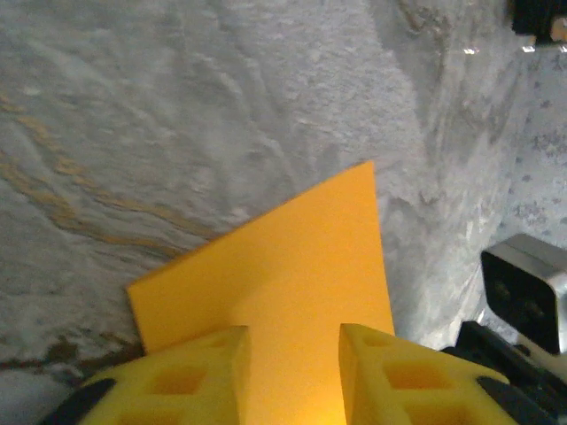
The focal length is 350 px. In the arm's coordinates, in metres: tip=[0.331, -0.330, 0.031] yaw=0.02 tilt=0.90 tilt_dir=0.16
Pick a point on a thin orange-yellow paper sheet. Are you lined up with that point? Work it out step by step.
Thin orange-yellow paper sheet: pixel (296, 274)
Where the gripper would land if lowered vertically: (256, 324)
Offset right in the picture ≈ 0.018 m
Offset up in the picture ≈ 0.009 m
Picture right, in the arm's axes = (cos(yaw), sin(yaw)) = (cos(0.02), sin(0.02)) = (1.000, 0.020)
Picture up, in the arm's axes = (-sin(yaw), cos(yaw)) = (-0.020, 1.000)
Move = offset right × picture right + offset up × picture up = 0.018 × (1.000, 0.020) + 0.009 × (-0.020, 1.000) = (0.018, 0.009) m
Target = tip + move = (0.331, -0.330) + (0.018, 0.009) = (0.349, -0.321) m
Length of the move = √(0.018² + 0.009²) = 0.02012 m
Lined up (within 0.02 m)? 0.02012 ≥ 0.02, so no
